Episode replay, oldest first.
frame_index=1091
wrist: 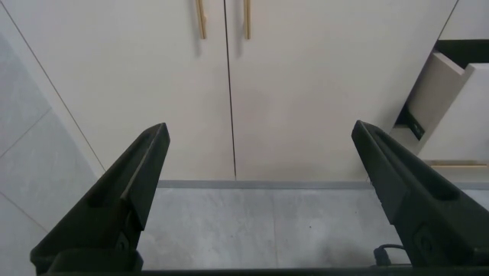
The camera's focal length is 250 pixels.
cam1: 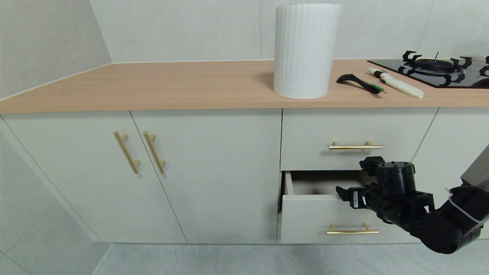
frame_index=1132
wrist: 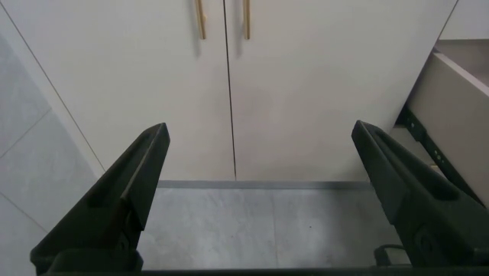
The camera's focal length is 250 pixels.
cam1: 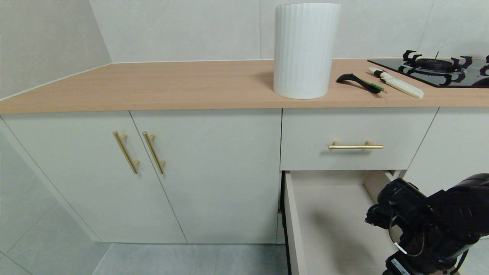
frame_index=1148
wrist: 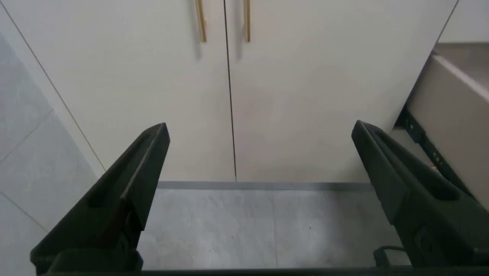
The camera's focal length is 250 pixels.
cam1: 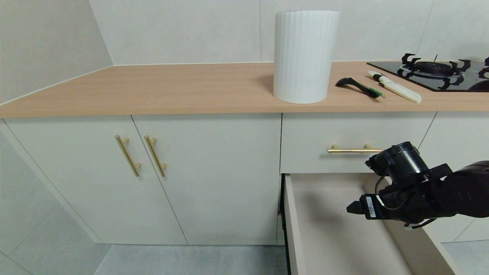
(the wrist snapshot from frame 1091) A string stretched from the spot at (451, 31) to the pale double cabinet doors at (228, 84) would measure 446 mm.
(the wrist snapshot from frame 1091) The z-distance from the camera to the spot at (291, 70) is 533 mm.
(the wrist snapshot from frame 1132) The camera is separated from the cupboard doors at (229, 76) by 547 mm.
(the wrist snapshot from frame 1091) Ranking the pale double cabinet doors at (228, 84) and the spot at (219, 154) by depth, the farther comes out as the spot at (219, 154).
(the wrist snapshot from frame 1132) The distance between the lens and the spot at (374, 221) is 810 mm.
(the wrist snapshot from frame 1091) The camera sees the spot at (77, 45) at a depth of 493 mm.
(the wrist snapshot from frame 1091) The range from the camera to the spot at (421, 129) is 557 mm.
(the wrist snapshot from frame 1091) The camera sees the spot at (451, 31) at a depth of 472 mm.
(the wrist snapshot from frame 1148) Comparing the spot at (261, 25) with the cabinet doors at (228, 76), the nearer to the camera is the spot at (261, 25).
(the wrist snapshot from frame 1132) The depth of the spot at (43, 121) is 578 mm.
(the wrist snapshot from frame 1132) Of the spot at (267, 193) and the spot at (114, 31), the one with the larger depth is the spot at (267, 193).
